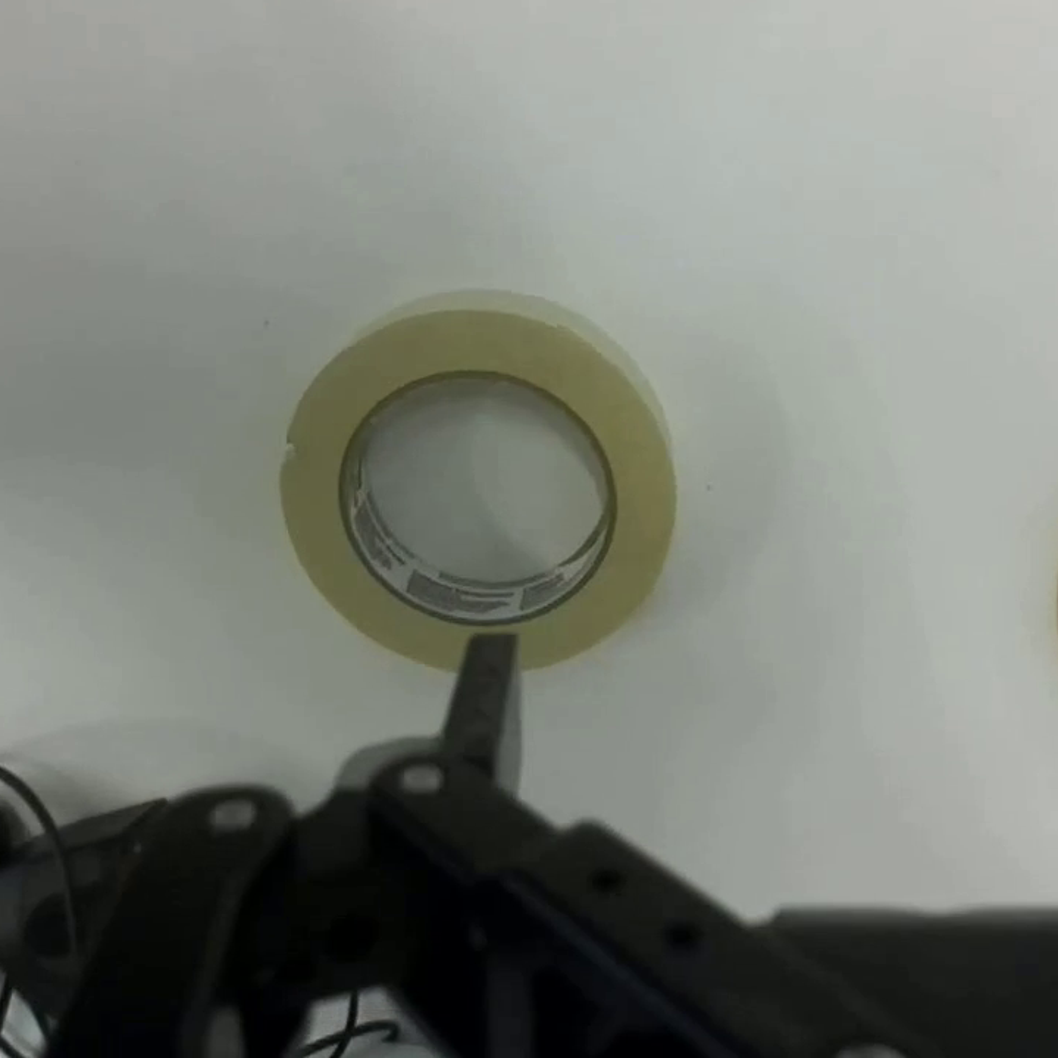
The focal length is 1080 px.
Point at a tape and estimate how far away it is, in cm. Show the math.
Location: (457, 335)
Edge pixels: (281, 483), (673, 476)
Size in the image = sqrt((673 - 281)^2 + (483 - 476)^2) = 392 px
True size: about 11.5 cm
Distance = focal length * true size / size in the image = 1080 * 11.5 / 392 = 31.7 cm
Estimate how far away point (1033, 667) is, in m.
0.361
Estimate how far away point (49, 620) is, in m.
0.366
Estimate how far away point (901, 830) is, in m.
0.392
